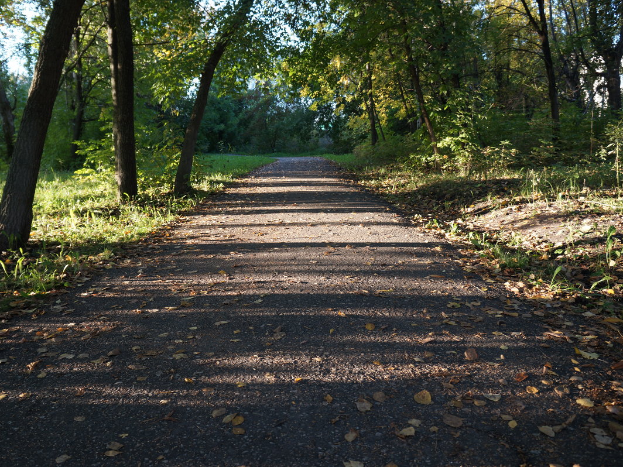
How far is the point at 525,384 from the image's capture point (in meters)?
2.95

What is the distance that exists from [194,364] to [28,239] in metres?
4.87

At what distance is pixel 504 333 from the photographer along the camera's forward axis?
373cm

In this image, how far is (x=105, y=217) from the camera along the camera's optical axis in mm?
8977

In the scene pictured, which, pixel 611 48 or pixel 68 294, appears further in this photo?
pixel 611 48

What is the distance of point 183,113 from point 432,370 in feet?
132

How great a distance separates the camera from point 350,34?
13.7 meters

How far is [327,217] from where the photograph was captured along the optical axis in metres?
9.06

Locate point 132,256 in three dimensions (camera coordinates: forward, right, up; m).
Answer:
(6.57, -2.75, -0.35)

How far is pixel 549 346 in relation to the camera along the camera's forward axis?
11.4ft

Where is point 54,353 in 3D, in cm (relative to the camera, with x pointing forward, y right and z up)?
(350, -211, -99)

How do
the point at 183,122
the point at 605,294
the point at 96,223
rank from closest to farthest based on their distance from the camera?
the point at 605,294 → the point at 96,223 → the point at 183,122

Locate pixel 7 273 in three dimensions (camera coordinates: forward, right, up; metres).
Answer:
(5.39, -3.85, -0.51)

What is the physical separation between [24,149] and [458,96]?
10.6m

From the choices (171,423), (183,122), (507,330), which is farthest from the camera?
(183,122)

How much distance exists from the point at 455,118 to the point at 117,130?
902cm

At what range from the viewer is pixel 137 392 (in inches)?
115

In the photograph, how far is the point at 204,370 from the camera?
321cm

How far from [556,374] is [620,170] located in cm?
643

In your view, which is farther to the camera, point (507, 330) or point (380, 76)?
point (380, 76)

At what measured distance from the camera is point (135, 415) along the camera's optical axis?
2681mm

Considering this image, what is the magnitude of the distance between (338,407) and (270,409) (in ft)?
1.41

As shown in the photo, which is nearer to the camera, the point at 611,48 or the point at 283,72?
the point at 283,72
